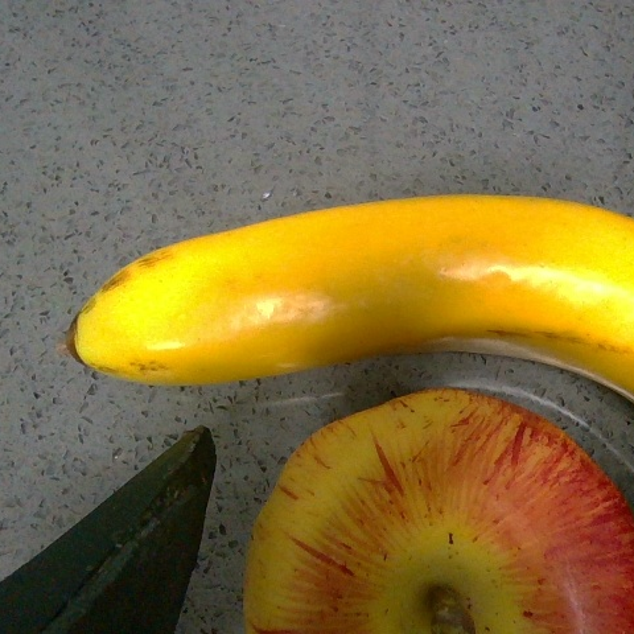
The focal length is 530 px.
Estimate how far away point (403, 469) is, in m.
0.08
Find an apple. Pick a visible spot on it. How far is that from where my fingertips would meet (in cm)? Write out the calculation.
Where the fingertips would meet: at (424, 435), depth ≈ 10.2 cm
Apple: at (452, 530), depth ≈ 7.4 cm
Forward = object depth − fingertip depth = 7.4 − 10.2 = -2.8 cm
Right of the fingertips ≈ 0.1 cm
Down from the fingertips ≈ 0.7 cm
Total distance = √(forward² + right² + down²) = √((-2.8)² + 0.1² + 0.7²) = 2.9 cm
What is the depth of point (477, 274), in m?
0.11
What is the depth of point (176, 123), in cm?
17.6
